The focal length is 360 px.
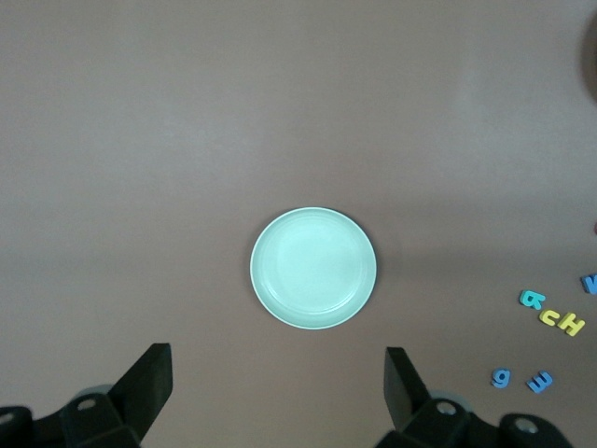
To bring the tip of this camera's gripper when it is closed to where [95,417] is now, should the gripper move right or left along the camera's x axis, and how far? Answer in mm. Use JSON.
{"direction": "left", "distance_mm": 47}

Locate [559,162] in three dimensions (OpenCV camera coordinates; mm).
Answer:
(406, -103, 564)

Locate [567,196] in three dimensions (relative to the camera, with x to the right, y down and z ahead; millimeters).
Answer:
(425, -50, 572)

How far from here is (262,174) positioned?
0.578m

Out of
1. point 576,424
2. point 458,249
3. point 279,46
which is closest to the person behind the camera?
point 279,46

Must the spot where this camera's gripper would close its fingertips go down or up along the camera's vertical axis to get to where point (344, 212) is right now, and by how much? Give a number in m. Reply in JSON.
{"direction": "up", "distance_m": 0.087}

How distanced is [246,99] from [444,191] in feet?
1.129

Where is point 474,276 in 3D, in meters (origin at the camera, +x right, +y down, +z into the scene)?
(0.286, 0.081, 0.595)

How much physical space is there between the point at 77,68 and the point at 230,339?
1.640 feet

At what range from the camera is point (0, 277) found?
0.615 metres

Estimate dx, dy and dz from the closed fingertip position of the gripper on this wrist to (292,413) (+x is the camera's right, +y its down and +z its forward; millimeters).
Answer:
(-6, 267, 476)

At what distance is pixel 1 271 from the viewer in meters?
0.613

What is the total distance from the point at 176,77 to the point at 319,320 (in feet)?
1.470

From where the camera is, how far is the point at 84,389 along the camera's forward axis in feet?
2.109

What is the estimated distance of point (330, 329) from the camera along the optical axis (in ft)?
2.015

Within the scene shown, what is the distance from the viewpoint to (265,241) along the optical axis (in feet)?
1.911

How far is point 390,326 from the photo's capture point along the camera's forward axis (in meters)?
0.611

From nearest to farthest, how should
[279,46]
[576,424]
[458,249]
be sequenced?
[279,46], [458,249], [576,424]

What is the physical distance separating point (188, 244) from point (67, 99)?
296 mm

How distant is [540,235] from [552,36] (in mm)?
302

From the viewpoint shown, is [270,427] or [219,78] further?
[270,427]

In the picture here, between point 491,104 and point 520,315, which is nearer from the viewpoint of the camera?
point 491,104

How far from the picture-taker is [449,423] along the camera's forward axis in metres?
0.098

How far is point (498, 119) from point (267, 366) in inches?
21.74

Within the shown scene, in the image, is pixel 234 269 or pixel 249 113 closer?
pixel 249 113

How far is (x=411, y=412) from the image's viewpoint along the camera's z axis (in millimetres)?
114

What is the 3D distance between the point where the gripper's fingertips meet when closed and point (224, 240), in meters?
0.449
